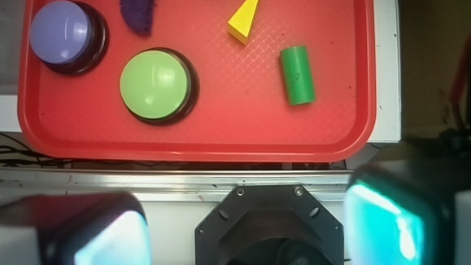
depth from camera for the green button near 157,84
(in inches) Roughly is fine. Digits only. 11
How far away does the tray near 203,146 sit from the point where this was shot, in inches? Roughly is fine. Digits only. 12
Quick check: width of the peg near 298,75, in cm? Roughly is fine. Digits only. 3
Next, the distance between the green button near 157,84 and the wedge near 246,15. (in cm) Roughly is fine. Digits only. 12
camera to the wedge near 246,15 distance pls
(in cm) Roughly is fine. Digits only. 28
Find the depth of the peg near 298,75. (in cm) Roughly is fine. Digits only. 28
